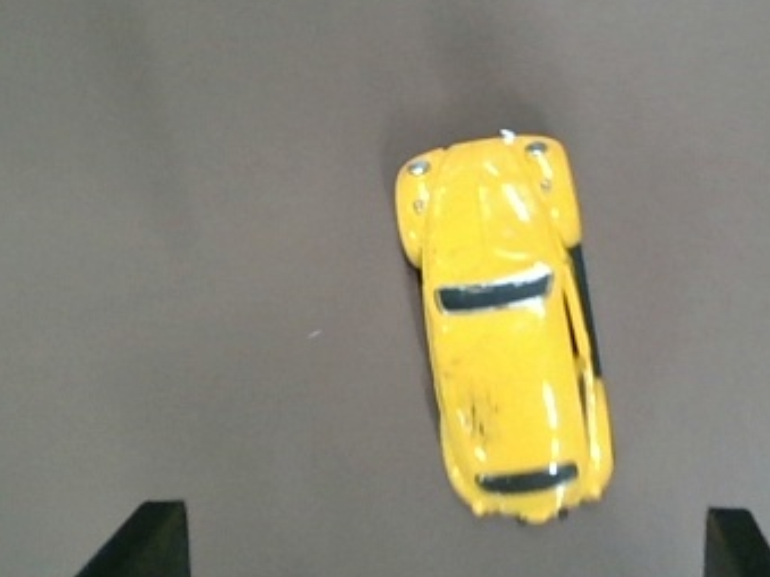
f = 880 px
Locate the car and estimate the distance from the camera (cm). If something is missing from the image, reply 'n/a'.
(507, 357), 21.6 centimeters
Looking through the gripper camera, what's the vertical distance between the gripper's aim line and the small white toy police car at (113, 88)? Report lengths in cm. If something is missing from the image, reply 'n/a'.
n/a
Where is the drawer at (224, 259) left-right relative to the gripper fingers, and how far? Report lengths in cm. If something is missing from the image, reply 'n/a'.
n/a
